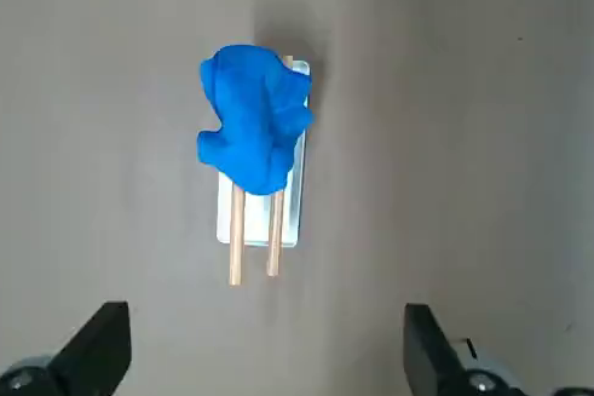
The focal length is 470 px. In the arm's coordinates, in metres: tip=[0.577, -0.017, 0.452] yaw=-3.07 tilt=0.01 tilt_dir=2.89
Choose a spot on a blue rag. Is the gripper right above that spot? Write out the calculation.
Blue rag: pixel (257, 97)
Going straight down, the gripper lands at: (288, 172)
Error right in the image ≈ -0.027 m
Error up in the image ≈ 0.071 m
Image right, in the arm's axes = (cos(yaw), sin(yaw)) = (cos(-3.07), sin(-3.07)) = (-0.997, -0.072)
Image up, in the arm's axes = (-sin(yaw), cos(yaw)) = (0.072, -0.997)
Move = error right * image right + error up * image up = -0.027 * (-0.997, -0.072) + 0.071 * (0.072, -0.997) = (0.032, -0.069) m
New position = tip + move = (0.577, -0.017) + (0.032, -0.069) = (0.609, -0.086) m
Distance to move = sqrt(0.032^2 + (-0.069)^2) = 0.076 m
Lined up (within 0.02 m)? 0.076 >= 0.02, so no
